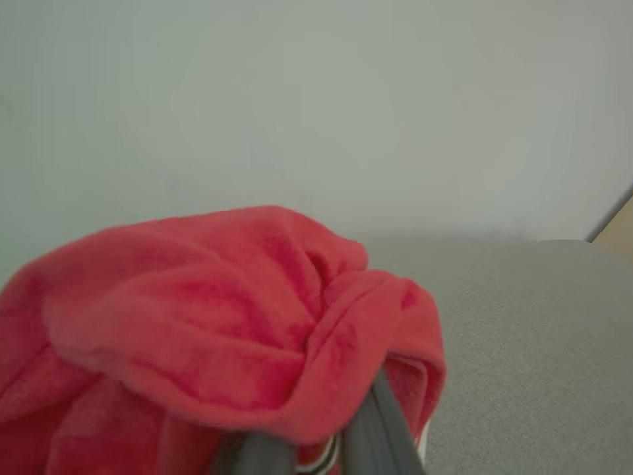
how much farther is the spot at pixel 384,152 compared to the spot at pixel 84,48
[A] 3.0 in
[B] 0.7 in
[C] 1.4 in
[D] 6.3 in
D
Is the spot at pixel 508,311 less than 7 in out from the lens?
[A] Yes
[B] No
B
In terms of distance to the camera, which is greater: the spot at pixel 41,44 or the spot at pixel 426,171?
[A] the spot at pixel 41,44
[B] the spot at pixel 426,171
B
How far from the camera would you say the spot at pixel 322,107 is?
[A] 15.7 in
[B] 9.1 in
A
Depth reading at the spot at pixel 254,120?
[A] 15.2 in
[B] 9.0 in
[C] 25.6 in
A
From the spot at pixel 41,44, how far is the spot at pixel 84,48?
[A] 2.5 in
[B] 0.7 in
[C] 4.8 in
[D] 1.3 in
D
